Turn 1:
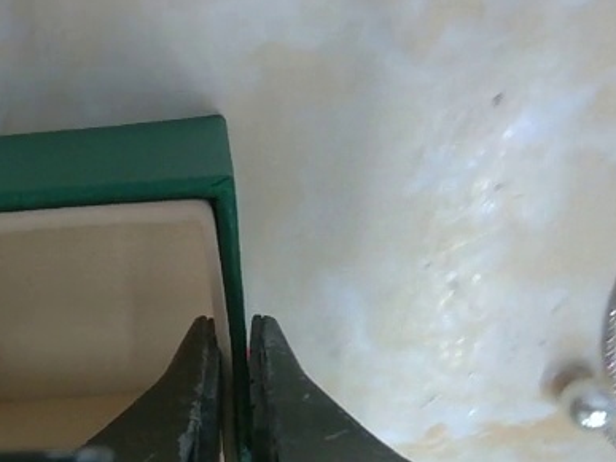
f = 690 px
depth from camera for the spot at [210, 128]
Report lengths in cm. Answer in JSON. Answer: {"answer_cm": 16.1}
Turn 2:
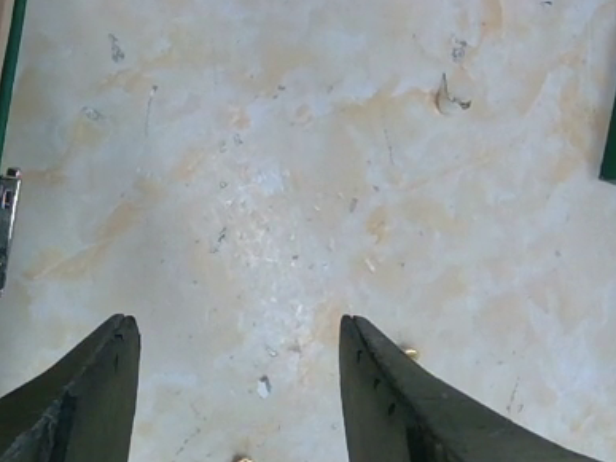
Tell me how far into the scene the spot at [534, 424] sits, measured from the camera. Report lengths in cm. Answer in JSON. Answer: {"answer_cm": 35.1}
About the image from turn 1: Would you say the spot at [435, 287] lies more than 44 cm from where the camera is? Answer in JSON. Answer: {"answer": false}
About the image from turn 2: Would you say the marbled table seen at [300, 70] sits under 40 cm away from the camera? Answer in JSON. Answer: {"answer": true}
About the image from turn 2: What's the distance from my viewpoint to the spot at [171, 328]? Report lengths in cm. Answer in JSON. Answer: {"answer_cm": 26.4}
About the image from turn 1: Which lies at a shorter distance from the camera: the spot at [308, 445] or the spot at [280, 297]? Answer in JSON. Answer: {"answer": "spot at [308, 445]"}
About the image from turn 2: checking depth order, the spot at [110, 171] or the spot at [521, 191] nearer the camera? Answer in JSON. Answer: {"answer": "spot at [110, 171]"}
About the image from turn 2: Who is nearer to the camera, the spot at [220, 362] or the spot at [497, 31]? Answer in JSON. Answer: {"answer": "spot at [220, 362]"}
